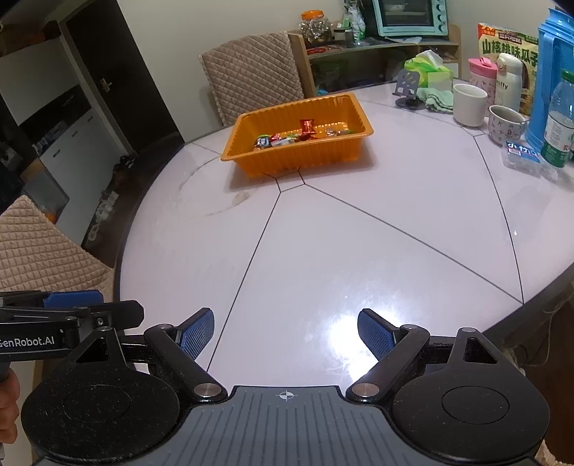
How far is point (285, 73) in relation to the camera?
1152 mm

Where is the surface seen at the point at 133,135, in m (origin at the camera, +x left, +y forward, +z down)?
(1.879, 2.775, -1.223)

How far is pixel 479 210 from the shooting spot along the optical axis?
1.113 ft

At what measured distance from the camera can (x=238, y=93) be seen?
1.182 m

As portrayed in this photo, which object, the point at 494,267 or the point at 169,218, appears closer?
the point at 494,267

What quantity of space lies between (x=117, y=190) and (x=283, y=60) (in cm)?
218.1

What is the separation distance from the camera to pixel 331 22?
1.164 m

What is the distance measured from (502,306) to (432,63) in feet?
2.221

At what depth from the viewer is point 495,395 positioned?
41 millimetres

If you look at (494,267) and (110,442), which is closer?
(110,442)

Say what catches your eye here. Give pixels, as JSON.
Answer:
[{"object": "snacks", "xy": [301, 136]}]

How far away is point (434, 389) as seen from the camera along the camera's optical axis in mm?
50

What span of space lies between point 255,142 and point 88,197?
230.3 cm

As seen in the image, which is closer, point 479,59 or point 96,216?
point 479,59

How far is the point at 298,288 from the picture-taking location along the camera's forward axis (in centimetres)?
33.8

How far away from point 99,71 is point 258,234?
3.279 m

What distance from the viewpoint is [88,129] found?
6.962 ft

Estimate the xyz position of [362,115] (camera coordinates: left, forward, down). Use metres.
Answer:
(-0.143, 0.464, -0.225)
